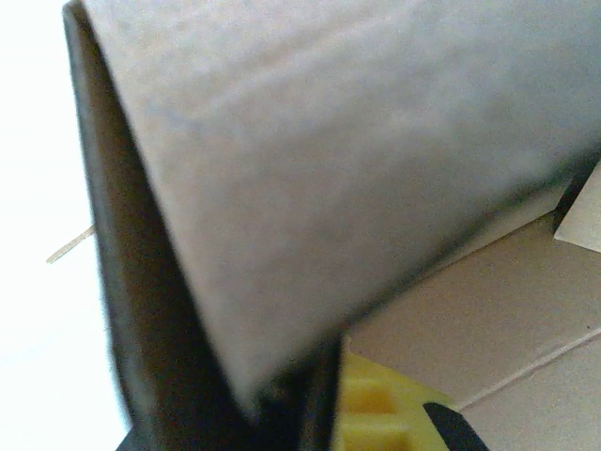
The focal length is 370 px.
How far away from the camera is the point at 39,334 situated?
0.179 m

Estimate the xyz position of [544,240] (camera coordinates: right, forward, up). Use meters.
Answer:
(0.117, 0.172, -0.006)

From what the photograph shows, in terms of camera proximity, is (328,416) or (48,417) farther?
(48,417)

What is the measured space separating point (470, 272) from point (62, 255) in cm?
21.1

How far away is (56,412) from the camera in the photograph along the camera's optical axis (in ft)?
0.530

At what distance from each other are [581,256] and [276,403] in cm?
17.2

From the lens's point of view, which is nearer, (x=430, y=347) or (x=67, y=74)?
(x=430, y=347)

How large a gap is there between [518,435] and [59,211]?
0.825ft

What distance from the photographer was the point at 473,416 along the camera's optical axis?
145mm

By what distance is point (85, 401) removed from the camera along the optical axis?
16.3 centimetres

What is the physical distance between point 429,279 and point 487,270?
1.09 inches

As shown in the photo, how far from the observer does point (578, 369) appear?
0.489 ft

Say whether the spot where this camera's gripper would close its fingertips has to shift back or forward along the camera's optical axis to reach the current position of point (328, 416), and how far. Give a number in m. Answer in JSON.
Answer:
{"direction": "back", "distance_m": 0.032}

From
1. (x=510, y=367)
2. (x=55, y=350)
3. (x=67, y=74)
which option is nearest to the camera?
(x=510, y=367)

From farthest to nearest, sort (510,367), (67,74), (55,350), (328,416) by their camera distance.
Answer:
(67,74) > (55,350) > (510,367) > (328,416)

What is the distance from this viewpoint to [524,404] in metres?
0.145

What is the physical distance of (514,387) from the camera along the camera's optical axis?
0.148 m

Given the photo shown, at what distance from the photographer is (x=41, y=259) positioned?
19.9 centimetres

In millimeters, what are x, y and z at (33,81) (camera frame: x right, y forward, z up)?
(-196, 273, 109)

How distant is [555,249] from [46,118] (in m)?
0.316

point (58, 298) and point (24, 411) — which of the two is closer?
point (24, 411)

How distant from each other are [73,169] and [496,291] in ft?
0.807

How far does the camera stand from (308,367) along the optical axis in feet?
0.255

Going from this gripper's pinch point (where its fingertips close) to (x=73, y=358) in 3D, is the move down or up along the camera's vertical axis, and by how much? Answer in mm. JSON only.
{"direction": "down", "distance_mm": 27}

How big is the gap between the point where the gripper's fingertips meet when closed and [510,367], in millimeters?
109

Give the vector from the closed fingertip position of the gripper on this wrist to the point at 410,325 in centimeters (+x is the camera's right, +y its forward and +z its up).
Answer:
(5.1, 7.1, -0.9)

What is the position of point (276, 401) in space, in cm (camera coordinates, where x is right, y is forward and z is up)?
(-0.3, 6.6, -3.1)
